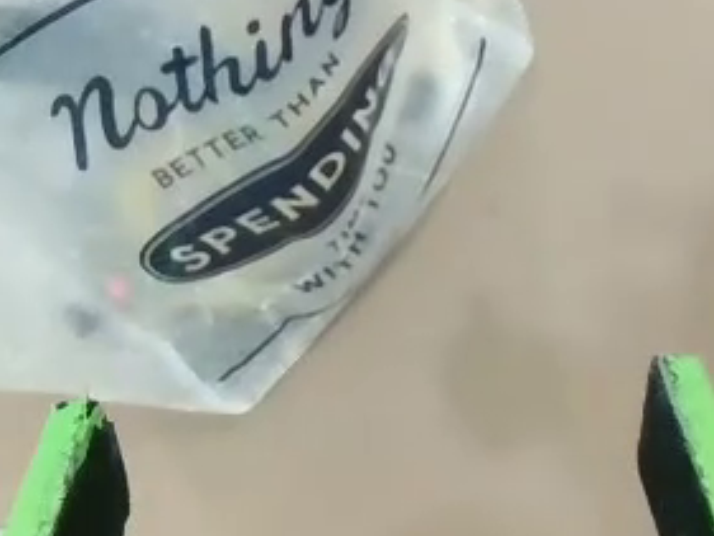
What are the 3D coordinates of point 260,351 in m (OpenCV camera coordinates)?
(-0.047, 0.041, 0.449)

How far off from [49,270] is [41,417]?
19.2 centimetres

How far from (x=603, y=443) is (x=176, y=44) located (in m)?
0.28

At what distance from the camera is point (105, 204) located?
320 mm

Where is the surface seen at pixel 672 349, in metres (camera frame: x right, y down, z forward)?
(0.149, 0.040, 0.420)

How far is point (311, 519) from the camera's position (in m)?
0.46

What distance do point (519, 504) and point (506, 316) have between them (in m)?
0.09

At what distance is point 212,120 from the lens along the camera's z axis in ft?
0.99

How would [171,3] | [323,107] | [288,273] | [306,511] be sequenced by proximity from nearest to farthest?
[171,3], [323,107], [288,273], [306,511]

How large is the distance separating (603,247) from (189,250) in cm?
19.9

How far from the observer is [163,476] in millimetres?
482

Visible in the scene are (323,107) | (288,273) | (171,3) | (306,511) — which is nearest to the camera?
(171,3)

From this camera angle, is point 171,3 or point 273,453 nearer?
point 171,3

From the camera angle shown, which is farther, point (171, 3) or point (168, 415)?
point (168, 415)

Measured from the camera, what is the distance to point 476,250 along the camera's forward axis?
44.8cm

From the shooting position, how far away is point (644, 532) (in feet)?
1.37

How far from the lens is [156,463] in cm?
48.3

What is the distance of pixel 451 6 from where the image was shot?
37.5 centimetres

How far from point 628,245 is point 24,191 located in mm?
274

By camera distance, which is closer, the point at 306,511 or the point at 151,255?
the point at 151,255

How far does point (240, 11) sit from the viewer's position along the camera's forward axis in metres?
0.27

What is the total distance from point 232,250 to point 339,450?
142 mm

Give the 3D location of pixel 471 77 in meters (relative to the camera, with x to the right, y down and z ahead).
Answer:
(0.053, -0.087, 0.417)
